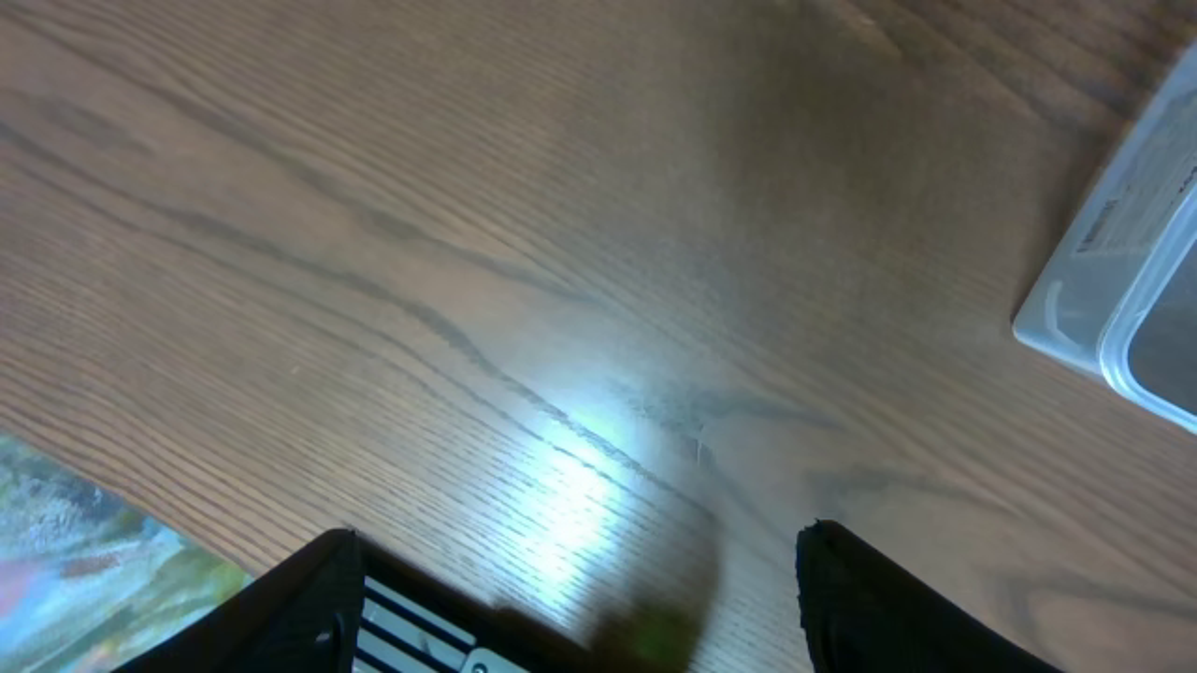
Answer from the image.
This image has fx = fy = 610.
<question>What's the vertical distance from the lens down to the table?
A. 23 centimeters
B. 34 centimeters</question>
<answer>B</answer>
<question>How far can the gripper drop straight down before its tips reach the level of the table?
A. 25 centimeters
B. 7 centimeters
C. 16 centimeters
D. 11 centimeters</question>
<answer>A</answer>
